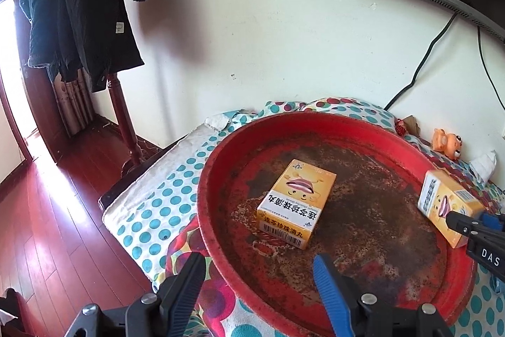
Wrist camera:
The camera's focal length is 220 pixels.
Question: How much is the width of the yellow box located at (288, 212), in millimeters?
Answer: 51 millimeters

